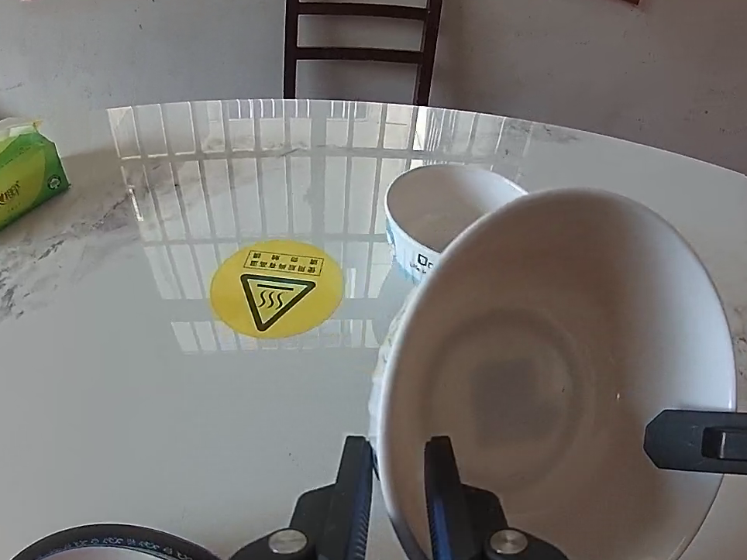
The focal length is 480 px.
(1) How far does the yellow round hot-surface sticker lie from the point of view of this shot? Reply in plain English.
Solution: 32.9 cm.
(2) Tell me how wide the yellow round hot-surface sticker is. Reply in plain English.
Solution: The yellow round hot-surface sticker: about 10.0 cm.
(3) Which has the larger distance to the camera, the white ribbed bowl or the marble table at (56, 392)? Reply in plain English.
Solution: The marble table, by depth.
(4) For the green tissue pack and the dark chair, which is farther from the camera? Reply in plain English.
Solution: The dark chair is deeper.
